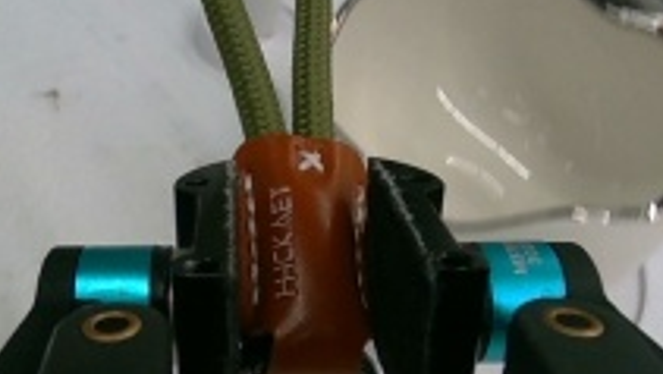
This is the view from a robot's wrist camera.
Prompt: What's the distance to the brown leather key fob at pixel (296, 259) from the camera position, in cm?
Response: 11.0 cm

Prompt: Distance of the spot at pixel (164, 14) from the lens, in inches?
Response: 14.3 in

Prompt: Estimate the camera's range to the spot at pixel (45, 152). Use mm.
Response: 272 mm

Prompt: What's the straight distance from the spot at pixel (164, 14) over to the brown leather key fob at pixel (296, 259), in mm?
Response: 286 mm

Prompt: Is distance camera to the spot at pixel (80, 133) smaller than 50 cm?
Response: yep

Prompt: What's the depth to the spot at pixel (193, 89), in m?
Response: 0.327 m

